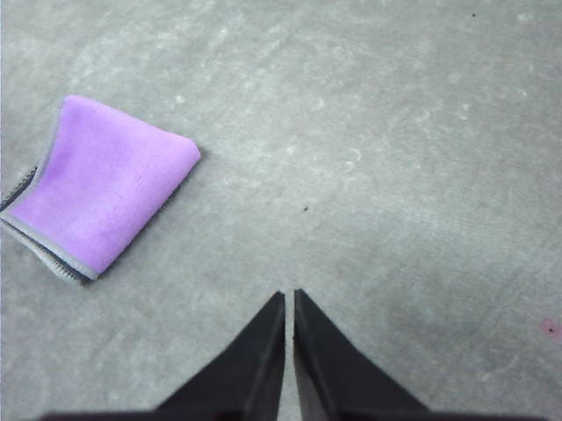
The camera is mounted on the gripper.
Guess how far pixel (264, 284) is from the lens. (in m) 0.255 metres
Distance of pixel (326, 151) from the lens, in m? 0.302 metres
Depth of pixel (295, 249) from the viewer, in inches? 10.4 inches
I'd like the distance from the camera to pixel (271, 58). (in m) 0.369 metres
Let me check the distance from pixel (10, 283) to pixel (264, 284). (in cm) 19.1 centimetres
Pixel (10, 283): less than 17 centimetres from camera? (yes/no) no
